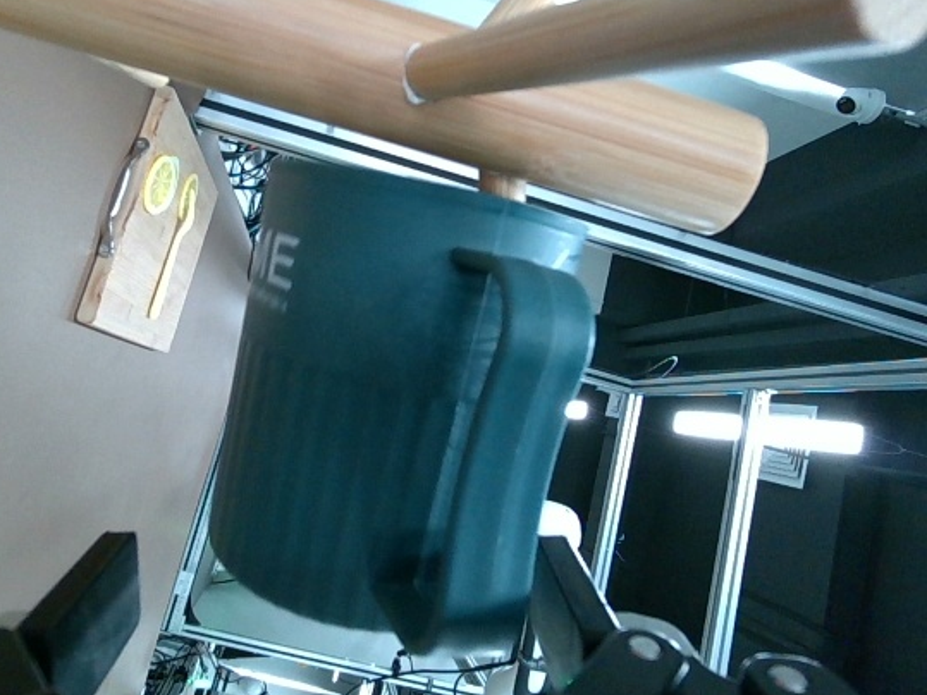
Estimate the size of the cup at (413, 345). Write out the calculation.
Physical size ~ 8.8 cm
Endpoints: (357, 627), (445, 185)
Size in the image = sqrt((445 - 357)**2 + (627 - 185)**2) = 451 px
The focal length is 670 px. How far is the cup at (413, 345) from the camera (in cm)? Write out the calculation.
Depth = focal length * physical size / size in the image = 670 * 8.8 / 451 = 13.1 cm
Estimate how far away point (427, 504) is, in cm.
12.7
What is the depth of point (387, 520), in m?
0.128
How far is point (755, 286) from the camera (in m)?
0.827
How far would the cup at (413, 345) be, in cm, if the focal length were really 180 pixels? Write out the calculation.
Depth = focal length * physical size / size in the image = 180 * 8.8 / 451 = 3.5 cm
